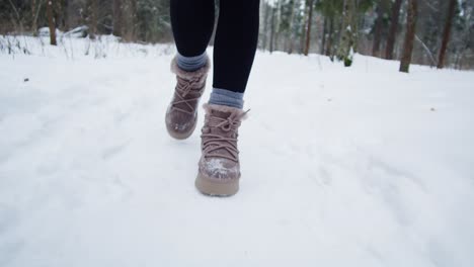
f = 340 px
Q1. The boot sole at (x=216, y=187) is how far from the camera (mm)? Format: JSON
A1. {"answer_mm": 804}

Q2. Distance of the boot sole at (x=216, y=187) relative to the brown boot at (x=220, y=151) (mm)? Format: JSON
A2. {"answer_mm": 104}

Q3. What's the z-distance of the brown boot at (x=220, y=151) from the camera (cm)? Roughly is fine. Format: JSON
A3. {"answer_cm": 87}

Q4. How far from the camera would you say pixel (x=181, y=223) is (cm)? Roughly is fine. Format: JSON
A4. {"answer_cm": 71}

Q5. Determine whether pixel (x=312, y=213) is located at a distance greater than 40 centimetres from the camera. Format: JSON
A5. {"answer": true}

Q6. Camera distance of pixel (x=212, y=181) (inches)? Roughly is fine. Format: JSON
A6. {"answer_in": 32}

